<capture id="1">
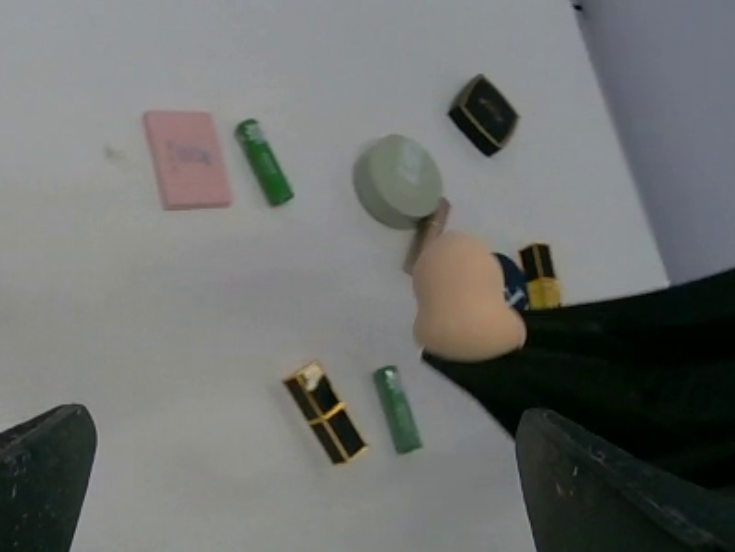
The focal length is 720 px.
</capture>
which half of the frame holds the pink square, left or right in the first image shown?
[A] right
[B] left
B

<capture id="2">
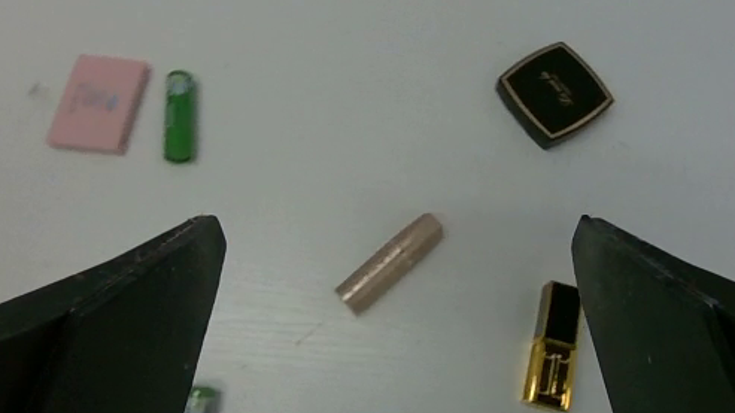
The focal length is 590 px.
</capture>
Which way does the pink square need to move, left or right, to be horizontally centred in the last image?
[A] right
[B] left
A

